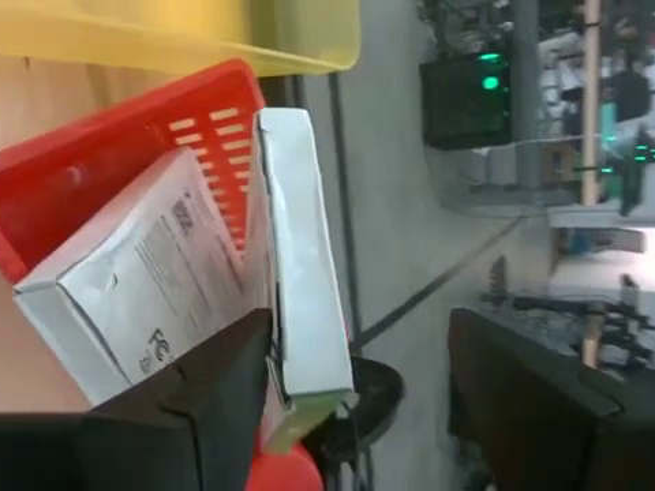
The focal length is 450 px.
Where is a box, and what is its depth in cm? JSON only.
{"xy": [292, 285], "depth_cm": 10.6}
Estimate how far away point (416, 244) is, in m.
2.50
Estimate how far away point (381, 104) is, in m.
2.15
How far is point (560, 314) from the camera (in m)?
3.09
